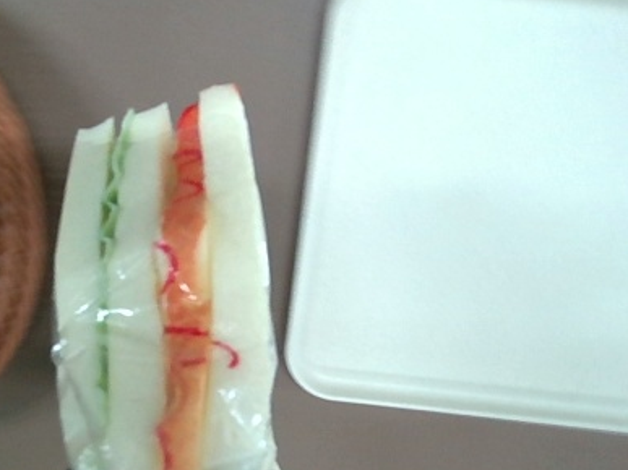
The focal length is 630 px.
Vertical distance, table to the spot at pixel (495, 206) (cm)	0.0
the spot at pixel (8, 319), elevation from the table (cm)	4.0
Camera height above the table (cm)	38.2
